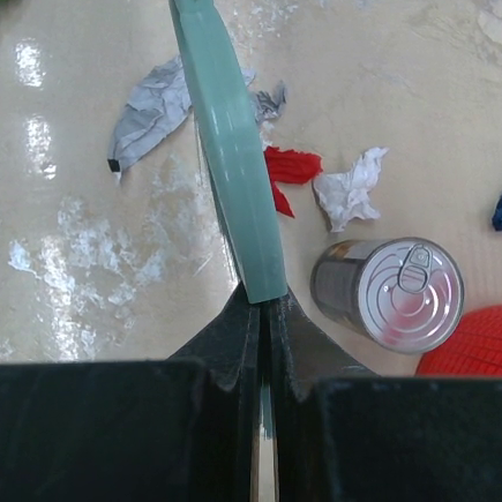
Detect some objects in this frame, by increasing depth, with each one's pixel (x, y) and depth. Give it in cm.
- metal tin can: [405, 294]; 29.2 cm
- white crumpled paper: [157, 106]; 36.3 cm
- white crumpled paper: [344, 197]; 37.0 cm
- red crumpled paper: [285, 166]; 38.1 cm

